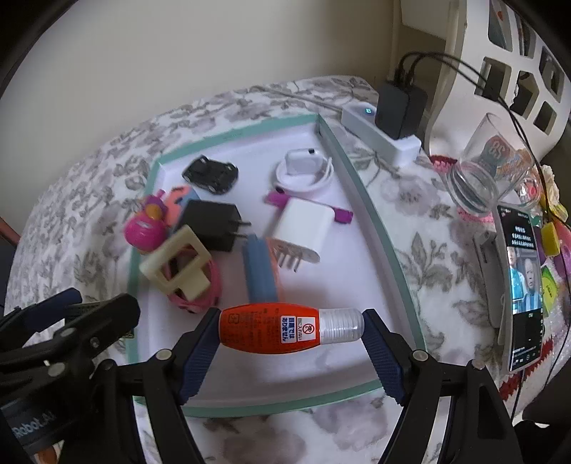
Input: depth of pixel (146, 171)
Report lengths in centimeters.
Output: 28
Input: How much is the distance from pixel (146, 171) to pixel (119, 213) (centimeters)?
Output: 8
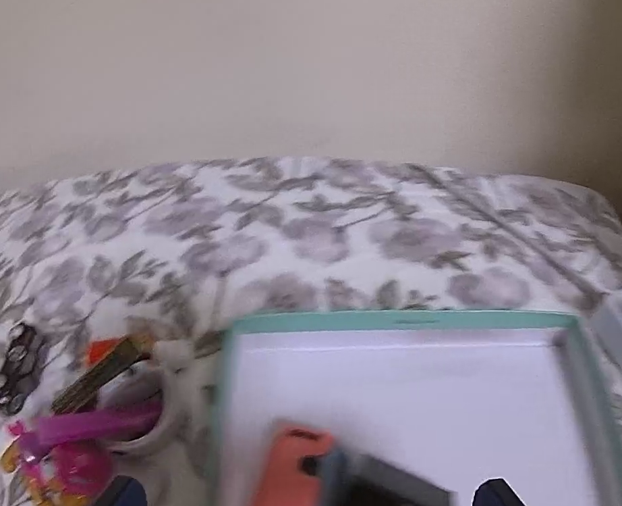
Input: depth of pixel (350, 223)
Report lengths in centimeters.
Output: 35
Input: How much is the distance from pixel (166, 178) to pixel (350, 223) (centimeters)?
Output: 22
